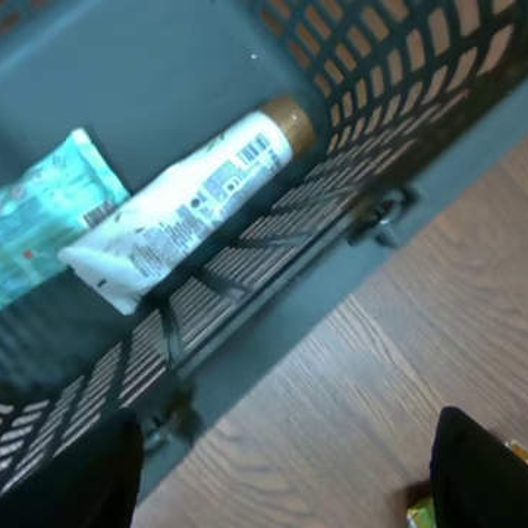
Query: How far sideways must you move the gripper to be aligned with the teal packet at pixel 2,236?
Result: 20.0 centimetres to the left to line up with the teal packet at pixel 2,236.
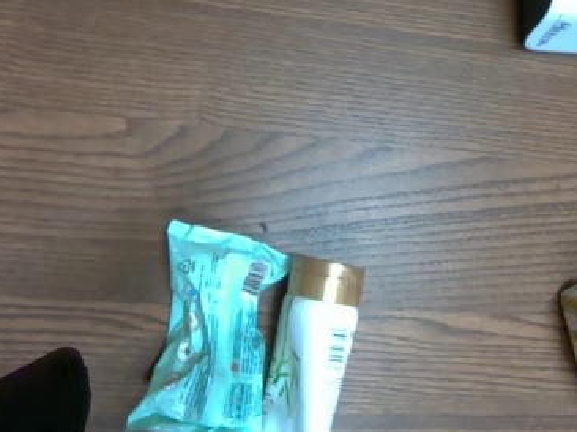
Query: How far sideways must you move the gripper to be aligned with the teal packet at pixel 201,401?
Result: 8.8 centimetres to the left to line up with the teal packet at pixel 201,401.
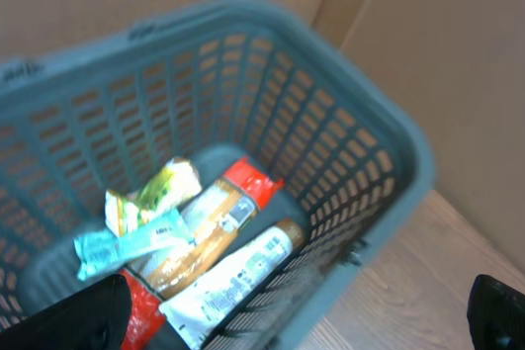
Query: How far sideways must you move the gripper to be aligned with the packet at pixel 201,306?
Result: 11.4 centimetres to the left to line up with the packet at pixel 201,306.
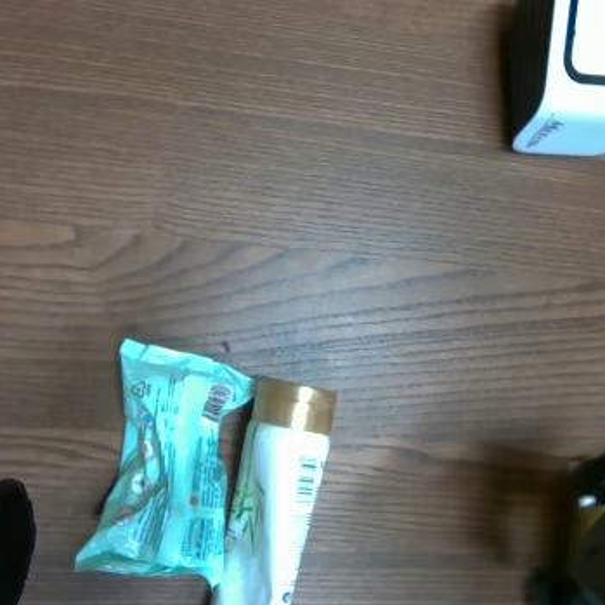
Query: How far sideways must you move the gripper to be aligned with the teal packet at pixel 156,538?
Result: 8.8 centimetres to the left to line up with the teal packet at pixel 156,538.
